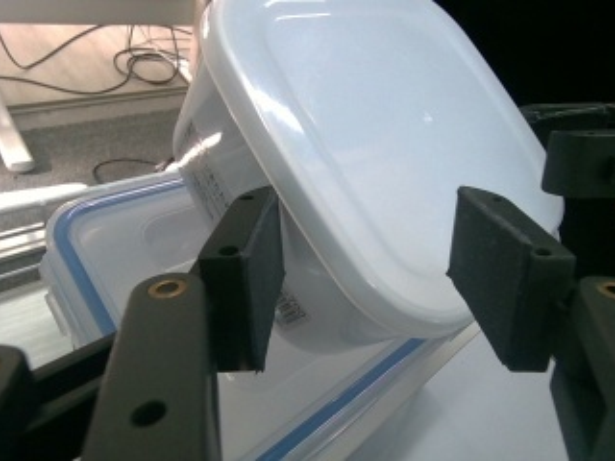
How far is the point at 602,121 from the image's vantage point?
7.57 inches

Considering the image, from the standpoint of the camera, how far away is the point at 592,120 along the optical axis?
0.194 meters

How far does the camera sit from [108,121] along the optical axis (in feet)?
5.115

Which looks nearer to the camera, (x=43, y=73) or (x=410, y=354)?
(x=410, y=354)

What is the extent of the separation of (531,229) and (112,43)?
2.139 m

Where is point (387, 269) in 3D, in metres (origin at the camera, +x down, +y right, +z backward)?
(0.011, 0.022, -0.114)

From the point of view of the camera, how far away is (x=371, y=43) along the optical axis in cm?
17.9

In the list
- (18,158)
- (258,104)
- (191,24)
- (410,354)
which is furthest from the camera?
(191,24)

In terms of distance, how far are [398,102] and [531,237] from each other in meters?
0.110

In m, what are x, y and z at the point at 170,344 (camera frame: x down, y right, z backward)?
(0.017, -0.020, -0.062)

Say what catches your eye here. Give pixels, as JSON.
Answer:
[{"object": "tub", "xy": [356, 164]}]

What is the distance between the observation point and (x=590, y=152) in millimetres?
158

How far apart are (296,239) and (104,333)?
0.227 feet

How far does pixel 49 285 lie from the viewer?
14.9 centimetres

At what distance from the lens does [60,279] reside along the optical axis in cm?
14.7

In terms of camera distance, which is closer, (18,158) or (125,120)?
(18,158)

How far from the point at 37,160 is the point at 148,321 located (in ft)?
4.999

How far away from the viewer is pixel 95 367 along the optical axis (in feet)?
0.243
